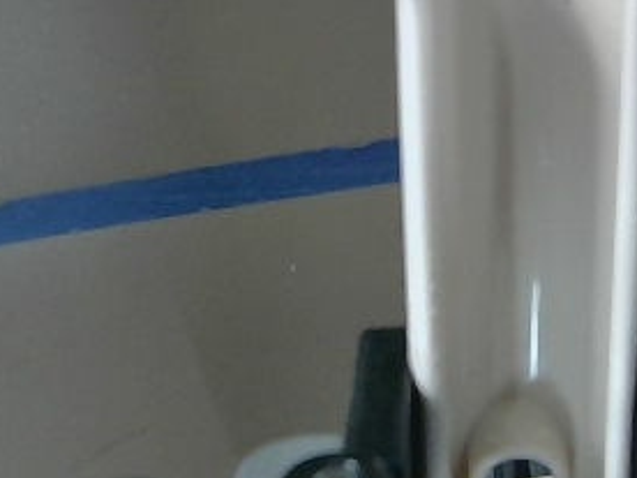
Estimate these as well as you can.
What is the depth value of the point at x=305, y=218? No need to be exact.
21cm.
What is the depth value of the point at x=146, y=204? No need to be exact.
21cm.
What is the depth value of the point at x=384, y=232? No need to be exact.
21cm.
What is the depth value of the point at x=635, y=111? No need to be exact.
14cm.
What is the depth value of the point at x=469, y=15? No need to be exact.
15cm.
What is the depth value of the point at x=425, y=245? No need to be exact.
15cm.
